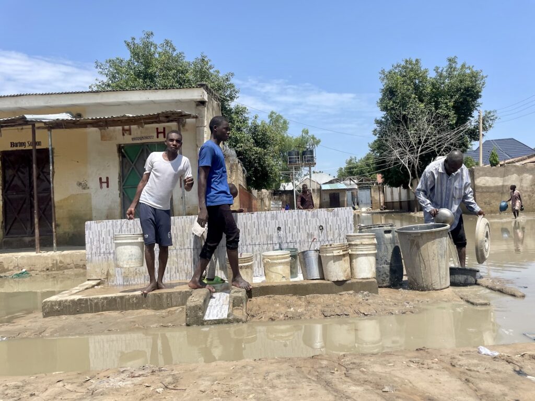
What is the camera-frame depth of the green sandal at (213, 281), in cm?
485.0
